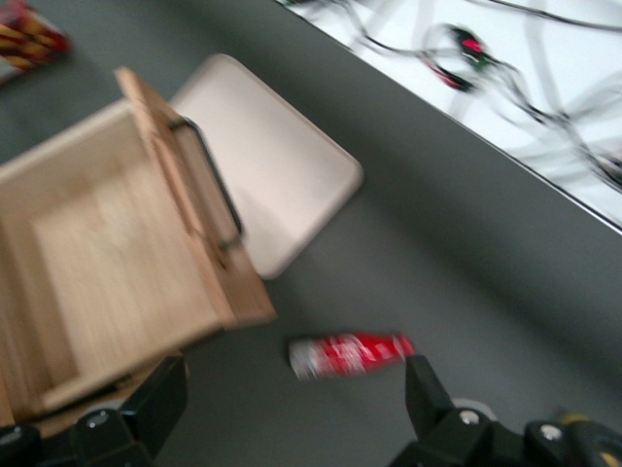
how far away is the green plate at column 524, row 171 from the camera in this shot not found
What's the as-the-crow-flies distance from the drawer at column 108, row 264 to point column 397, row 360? ~17.8 inches
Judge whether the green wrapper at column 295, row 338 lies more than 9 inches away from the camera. not in view
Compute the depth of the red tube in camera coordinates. ~23.1 inches
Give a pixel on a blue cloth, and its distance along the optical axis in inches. can't see any blue cloth
